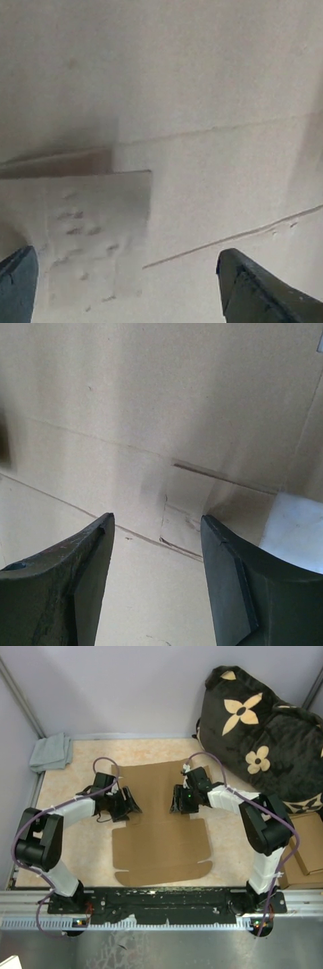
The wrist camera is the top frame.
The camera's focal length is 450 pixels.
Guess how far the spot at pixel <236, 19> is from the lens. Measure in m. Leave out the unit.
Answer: 0.172
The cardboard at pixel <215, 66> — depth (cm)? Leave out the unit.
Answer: 17.5
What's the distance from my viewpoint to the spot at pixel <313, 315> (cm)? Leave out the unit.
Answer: 9.0
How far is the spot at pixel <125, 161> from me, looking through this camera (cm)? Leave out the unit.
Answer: 16.6
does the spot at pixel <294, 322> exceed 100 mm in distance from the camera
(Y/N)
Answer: N
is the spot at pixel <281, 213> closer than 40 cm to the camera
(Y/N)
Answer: Y
